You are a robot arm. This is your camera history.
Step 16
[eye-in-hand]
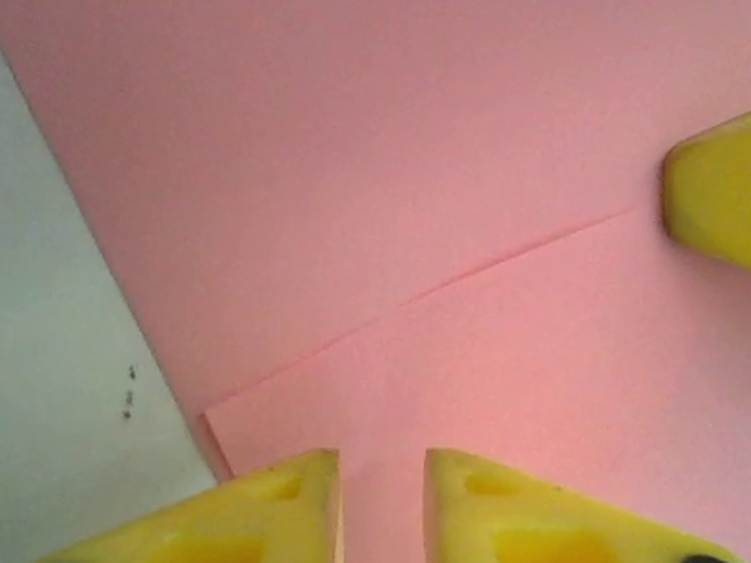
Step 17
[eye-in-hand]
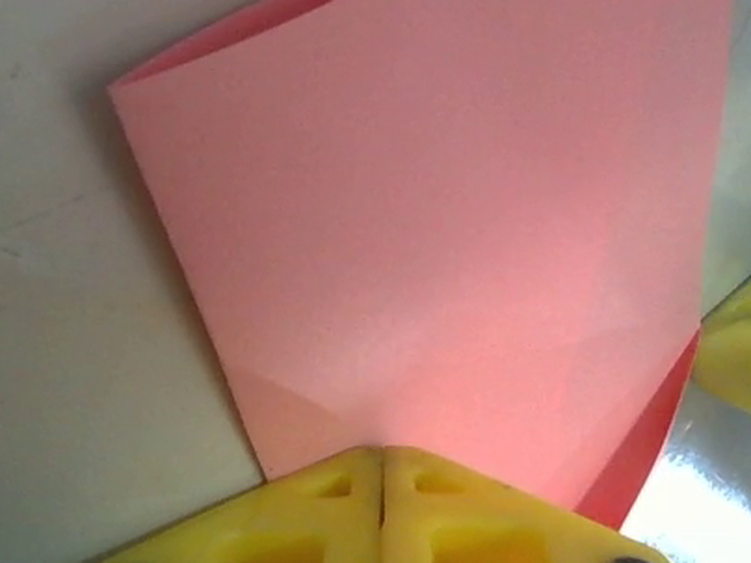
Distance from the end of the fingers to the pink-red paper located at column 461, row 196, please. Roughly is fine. 0.04 m
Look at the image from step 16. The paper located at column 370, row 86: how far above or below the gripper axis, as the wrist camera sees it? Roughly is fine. 0.04 m up
